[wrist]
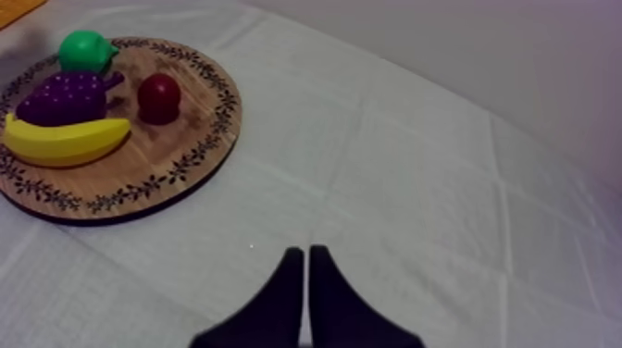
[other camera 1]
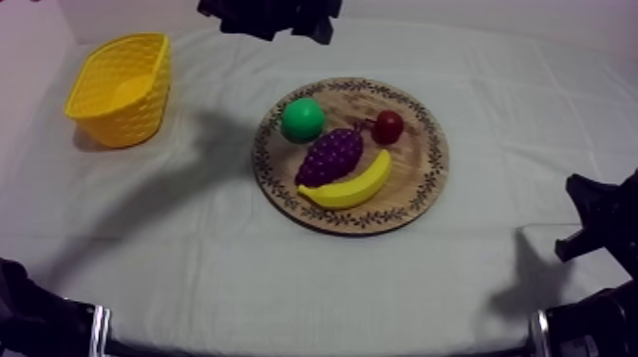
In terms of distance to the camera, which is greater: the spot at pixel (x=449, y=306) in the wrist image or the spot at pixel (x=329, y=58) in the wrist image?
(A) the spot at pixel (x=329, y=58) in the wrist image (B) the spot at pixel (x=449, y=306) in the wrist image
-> A
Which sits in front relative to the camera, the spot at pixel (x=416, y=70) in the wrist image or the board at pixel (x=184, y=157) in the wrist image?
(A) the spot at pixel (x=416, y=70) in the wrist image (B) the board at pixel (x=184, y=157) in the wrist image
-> B
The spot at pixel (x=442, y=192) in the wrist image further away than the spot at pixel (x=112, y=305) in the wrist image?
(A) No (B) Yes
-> B
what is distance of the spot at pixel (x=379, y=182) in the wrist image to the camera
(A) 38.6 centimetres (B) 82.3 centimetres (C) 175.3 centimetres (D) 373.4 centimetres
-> A
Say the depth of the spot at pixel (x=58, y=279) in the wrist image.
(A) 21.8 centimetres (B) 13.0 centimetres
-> A
